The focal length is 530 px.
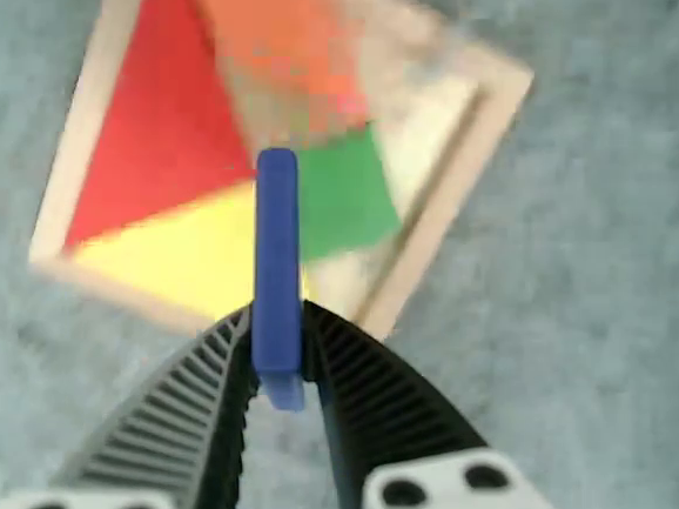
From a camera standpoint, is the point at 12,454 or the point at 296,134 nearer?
the point at 296,134

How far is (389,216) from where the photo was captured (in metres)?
0.171

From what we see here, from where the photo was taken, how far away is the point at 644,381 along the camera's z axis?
208 mm

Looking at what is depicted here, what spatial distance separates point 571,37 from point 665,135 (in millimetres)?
45

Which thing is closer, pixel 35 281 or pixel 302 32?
pixel 302 32

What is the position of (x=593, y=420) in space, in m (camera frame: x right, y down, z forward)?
(0.100, 0.065, 0.214)

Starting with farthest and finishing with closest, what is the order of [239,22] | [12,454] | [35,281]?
[12,454] → [35,281] → [239,22]

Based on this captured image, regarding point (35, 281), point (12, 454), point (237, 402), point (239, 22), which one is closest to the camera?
point (237, 402)

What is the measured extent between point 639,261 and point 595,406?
0.061 metres

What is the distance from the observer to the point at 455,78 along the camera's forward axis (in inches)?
6.21

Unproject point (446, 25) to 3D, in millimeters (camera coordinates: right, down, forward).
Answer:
(32, -68, 158)

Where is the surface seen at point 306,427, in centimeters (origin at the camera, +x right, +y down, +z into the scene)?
(-1.3, 6.8, 20.9)

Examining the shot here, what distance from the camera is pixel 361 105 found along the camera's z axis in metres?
0.158

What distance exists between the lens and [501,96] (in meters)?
0.159

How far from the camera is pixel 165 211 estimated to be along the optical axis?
0.165 meters

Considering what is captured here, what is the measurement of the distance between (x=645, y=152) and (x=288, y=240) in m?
0.132

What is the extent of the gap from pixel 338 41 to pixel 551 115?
7.2cm

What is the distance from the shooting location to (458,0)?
0.157 m

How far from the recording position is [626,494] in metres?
0.228

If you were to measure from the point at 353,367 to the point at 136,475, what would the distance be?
0.137 feet

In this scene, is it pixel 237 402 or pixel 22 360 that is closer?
pixel 237 402

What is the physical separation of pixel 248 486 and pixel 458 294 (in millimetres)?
116

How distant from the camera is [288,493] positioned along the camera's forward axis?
0.220 meters
